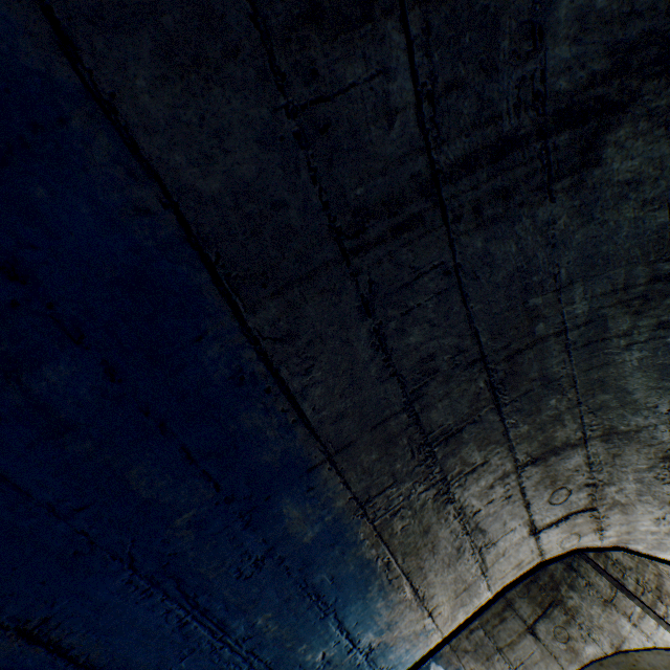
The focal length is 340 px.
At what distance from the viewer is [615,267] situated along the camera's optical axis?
3.69 feet

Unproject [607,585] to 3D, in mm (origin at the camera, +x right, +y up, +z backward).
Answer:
(2201, -2023, -2703)

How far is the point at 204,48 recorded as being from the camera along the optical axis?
2.17 ft

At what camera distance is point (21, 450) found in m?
0.80

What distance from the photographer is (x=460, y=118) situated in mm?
910

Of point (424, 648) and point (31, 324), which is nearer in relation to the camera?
point (31, 324)

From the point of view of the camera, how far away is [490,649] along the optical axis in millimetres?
2953

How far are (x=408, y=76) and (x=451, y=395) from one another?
1.00 meters

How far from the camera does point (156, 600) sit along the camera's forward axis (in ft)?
3.47

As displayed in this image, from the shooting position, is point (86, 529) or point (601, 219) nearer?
point (86, 529)

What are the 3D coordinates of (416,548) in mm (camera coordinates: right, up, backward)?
(347, -912, -1435)

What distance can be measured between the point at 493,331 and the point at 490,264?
0.25 metres

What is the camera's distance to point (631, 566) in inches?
99.3

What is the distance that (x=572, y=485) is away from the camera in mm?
1613

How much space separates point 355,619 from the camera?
1.42 metres

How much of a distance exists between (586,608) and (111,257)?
13.5 feet

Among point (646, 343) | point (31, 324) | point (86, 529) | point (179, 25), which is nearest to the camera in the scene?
point (179, 25)

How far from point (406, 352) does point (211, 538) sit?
872 mm

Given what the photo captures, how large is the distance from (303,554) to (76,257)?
1.17 metres

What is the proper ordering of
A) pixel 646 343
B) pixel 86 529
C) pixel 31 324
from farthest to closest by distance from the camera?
pixel 646 343
pixel 86 529
pixel 31 324

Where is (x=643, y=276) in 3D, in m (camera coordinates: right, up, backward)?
(1.03, 0.19, -1.12)

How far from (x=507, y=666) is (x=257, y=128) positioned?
4190mm
